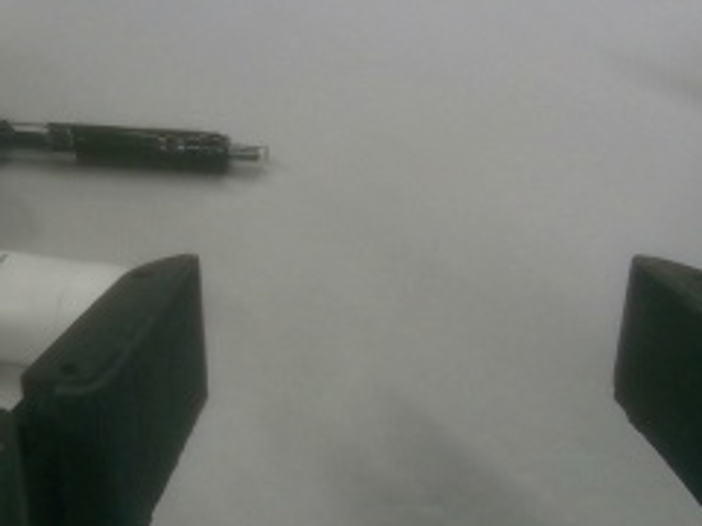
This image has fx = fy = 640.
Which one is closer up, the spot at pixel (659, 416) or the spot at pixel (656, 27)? The spot at pixel (659, 416).
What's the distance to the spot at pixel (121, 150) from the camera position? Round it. Around 7 inches.
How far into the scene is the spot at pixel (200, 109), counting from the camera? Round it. Around 8 inches.
